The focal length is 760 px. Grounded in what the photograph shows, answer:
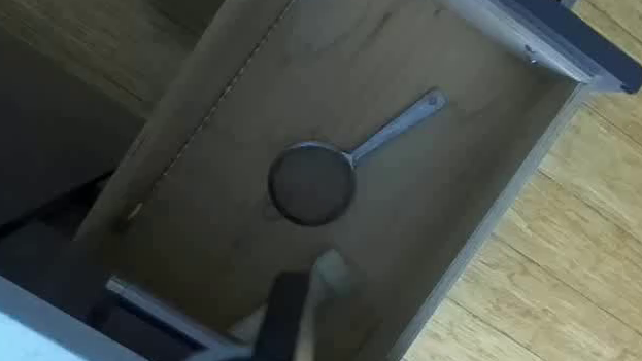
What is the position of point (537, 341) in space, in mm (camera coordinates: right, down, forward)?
(454, 340, 1543)

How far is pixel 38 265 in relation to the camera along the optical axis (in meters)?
0.473

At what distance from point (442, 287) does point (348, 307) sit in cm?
10.4

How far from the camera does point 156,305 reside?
1.493ft

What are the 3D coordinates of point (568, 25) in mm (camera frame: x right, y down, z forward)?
(193, -121, 586)

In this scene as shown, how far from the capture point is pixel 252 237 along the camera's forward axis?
0.695m

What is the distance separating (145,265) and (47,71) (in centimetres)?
46.7

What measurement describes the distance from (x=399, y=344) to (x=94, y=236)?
263 millimetres

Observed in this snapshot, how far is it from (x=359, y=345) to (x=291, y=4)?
311 mm

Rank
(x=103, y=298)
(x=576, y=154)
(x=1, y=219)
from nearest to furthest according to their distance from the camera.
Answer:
(x=103, y=298) → (x=1, y=219) → (x=576, y=154)

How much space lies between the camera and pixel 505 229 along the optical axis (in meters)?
1.504

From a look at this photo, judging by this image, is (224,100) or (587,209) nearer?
(224,100)

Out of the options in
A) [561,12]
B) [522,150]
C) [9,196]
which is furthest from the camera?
[522,150]

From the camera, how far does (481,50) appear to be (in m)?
0.687

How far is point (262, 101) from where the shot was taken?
2.242 ft

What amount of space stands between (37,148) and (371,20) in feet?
1.027

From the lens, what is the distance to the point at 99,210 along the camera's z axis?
59.3 cm

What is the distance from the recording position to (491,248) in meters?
1.509

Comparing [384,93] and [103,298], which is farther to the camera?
[384,93]

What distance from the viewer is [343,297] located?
694mm

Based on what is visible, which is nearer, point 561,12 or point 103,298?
point 103,298

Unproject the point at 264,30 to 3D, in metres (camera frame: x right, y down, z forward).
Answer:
(-0.048, -0.130, 0.671)

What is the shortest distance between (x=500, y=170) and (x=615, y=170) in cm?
93.3
